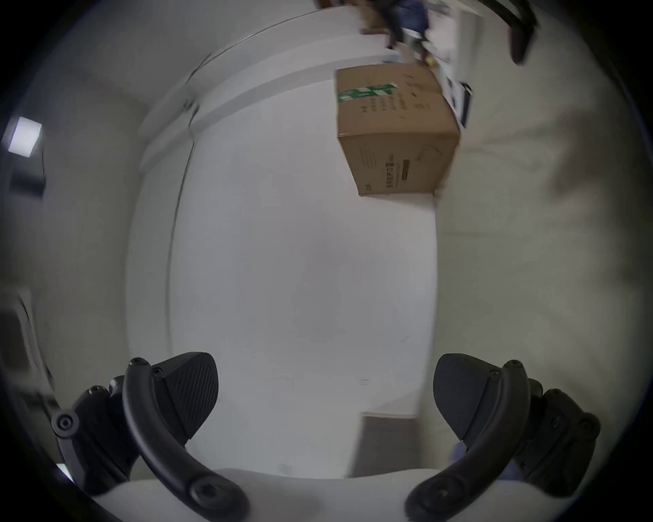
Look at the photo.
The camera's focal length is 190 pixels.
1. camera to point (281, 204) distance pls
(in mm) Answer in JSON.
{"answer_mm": 1398}
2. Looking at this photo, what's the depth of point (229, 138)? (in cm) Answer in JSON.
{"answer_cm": 167.4}
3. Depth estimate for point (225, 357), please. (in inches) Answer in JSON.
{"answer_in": 57.3}
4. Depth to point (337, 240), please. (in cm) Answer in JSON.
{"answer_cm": 125.9}
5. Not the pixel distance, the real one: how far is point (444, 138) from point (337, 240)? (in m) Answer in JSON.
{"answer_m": 0.866}
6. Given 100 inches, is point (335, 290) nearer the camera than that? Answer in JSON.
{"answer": true}
